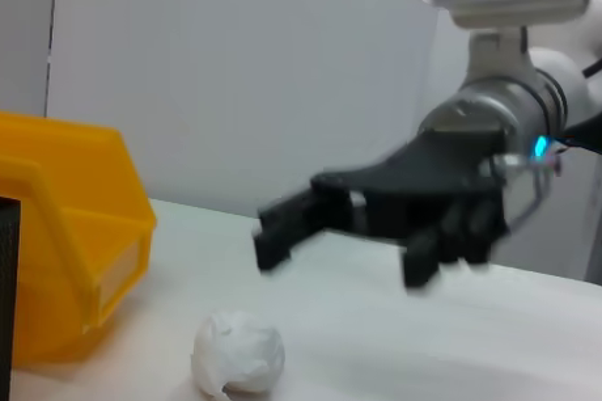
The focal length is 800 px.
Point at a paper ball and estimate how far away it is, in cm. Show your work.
Pixel: (236, 357)
Edges: (191, 359), (284, 359)
Apparent size = 284 - 191 = 93 px
Physical size ≈ 5.1 cm
Distance from the camera = focal length × physical size / apparent size = 800 × 5.1 / 93 = 43.9 cm
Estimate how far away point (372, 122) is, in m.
0.826
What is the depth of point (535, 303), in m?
0.669
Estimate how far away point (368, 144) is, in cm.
83.2
